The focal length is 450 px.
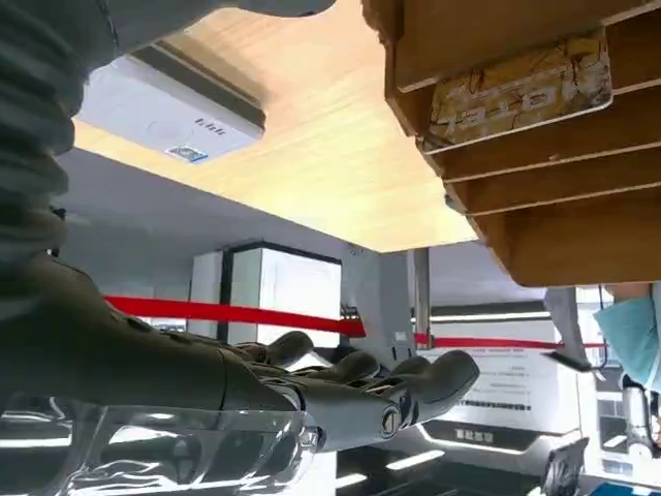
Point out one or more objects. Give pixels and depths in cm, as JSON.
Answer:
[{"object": "card", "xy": [523, 93], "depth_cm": 13.0}]

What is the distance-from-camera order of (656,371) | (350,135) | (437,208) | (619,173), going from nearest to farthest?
(619,173) → (350,135) → (437,208) → (656,371)

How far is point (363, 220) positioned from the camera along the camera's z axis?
0.571m

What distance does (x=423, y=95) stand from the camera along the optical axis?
177mm

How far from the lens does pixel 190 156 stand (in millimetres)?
355

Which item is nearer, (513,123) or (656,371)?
(513,123)

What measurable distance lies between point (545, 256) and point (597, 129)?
86 millimetres

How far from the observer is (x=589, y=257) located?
0.713ft

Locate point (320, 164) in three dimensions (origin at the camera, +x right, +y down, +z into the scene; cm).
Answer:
(-0.8, -7.7, 41.7)

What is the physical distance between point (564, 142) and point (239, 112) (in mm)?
213

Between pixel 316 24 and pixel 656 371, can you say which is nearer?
pixel 316 24

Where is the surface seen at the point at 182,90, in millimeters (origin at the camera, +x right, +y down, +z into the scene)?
(-89, -95, 277)

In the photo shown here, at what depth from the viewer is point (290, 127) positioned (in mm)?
354

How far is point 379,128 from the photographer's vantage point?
347 millimetres

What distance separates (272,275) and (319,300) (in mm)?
405

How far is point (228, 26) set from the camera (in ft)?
0.844

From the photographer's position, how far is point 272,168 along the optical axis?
42.9 centimetres

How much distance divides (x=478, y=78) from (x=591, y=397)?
5.084 metres
